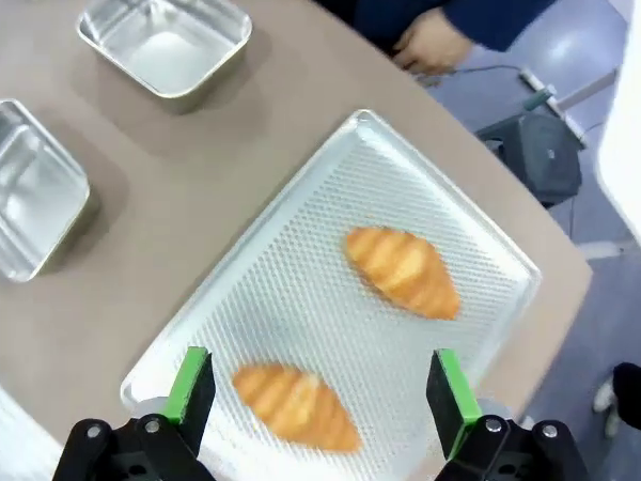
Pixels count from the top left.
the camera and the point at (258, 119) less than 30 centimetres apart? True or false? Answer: False
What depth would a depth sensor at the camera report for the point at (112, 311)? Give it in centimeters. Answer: 35.0 centimetres
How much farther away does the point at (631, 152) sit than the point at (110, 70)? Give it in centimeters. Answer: 14.6 centimetres
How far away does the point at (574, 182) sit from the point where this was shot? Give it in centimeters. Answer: 104.2 centimetres
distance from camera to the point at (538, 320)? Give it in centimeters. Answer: 43.8 centimetres
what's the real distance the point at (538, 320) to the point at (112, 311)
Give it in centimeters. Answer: 50.3 centimetres
